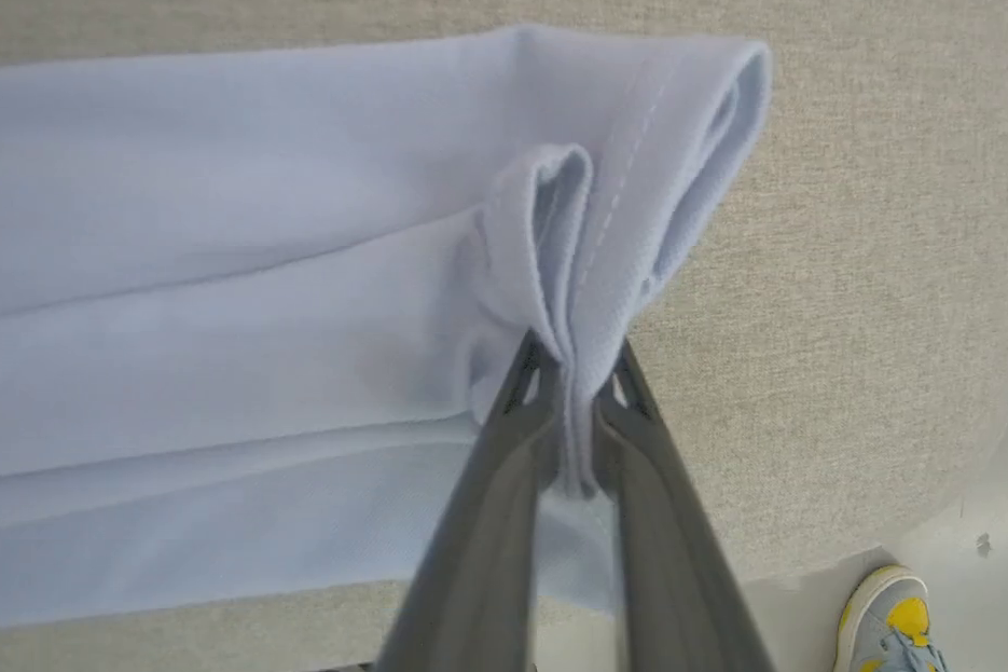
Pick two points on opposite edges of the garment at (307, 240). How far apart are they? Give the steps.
Real span ≈ 13.2 cm
Edge pixels: (293, 50), (334, 584)
Span in pixels = sqrt((334 - 293)^2 + (584 - 50)^2) = 536 px
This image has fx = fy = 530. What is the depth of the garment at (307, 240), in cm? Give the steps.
Depth = focal length * real span / span in pixels = 530 * 13.2 / 536 = 13.1 cm
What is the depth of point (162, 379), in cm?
11.8
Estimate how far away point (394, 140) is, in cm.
12.3
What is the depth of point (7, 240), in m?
0.107
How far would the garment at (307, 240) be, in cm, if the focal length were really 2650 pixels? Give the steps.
Depth = focal length * real span / span in pixels = 2650 * 13.2 / 536 = 65.3 cm
